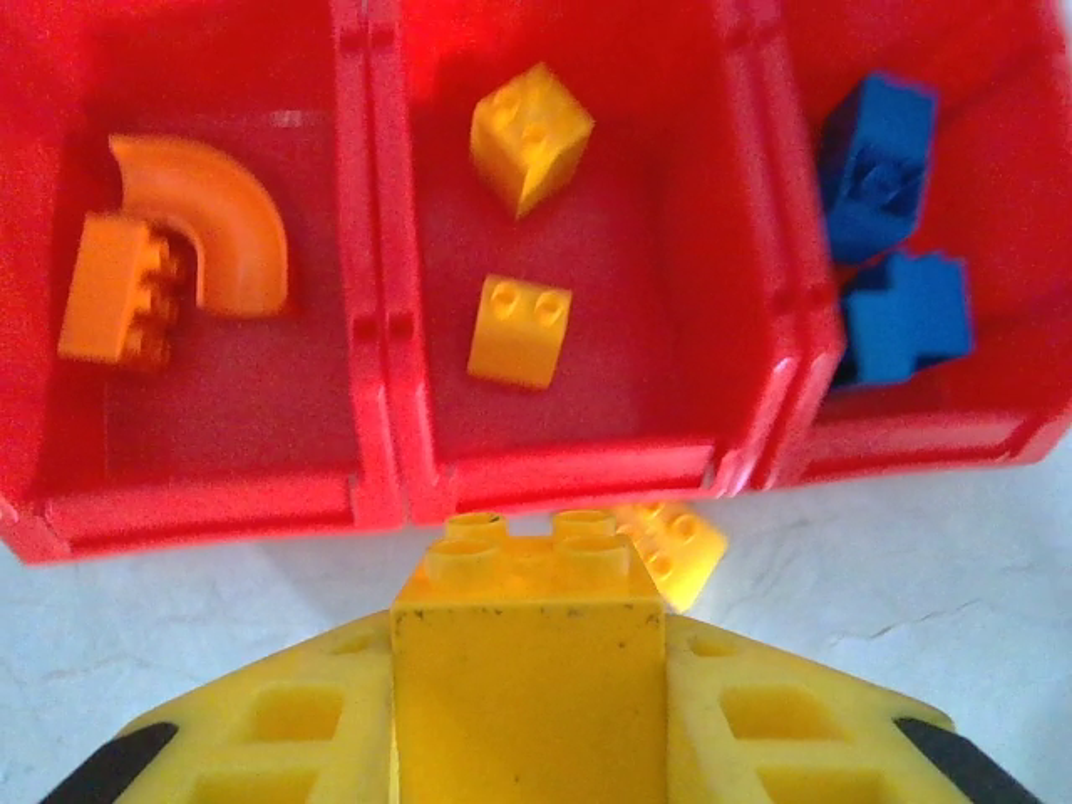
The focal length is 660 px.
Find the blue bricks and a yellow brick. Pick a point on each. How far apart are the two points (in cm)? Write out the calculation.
Blue bricks: pixel (881, 170), depth ≈ 24.9 cm
Yellow brick: pixel (523, 637), depth ≈ 7.5 cm
Difference in the image plane ≈ 17.9 cm
Depth difference = 24.9 − 7.5 = 17.4 cm
Straight-line distance = √(difference in the image plane² + depth difference²) = √(17.9² + 17.4²) = 25.0 cm
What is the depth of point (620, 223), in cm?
27.5
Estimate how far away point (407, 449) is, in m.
0.19
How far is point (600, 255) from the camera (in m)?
0.27
